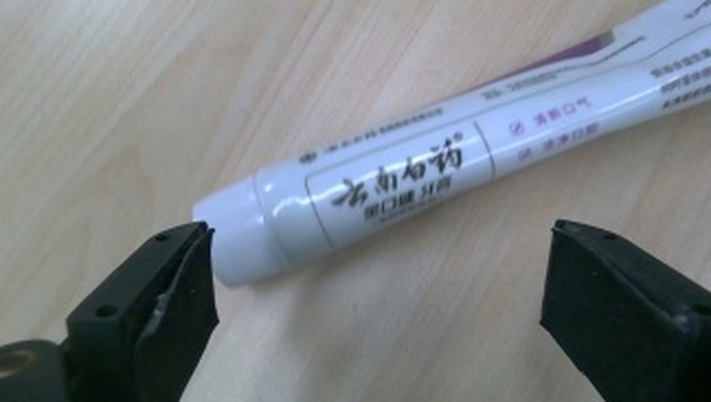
Determine whether the spot at column 93, row 60 is positioned farther from the camera than the tube at column 483, row 141. (Y/N)
Y
The spot at column 705, row 73 and the tube at column 483, row 141: distance?
56 millimeters
Distance of the spot at column 681, row 304 from the lens?
67 millimeters
Taking the spot at column 705, row 73 as the closer one, how much farther is the spot at column 273, row 7?
52 millimeters
